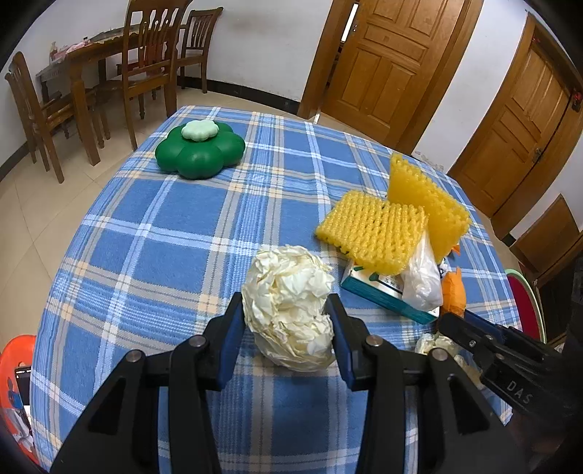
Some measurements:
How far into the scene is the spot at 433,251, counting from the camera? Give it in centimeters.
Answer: 15.9
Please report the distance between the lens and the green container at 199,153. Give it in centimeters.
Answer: 18.7
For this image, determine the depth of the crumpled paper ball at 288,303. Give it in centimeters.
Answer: 9.0
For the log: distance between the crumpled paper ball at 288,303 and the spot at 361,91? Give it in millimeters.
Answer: 2091
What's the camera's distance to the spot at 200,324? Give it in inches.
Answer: 5.0
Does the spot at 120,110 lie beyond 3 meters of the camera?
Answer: No
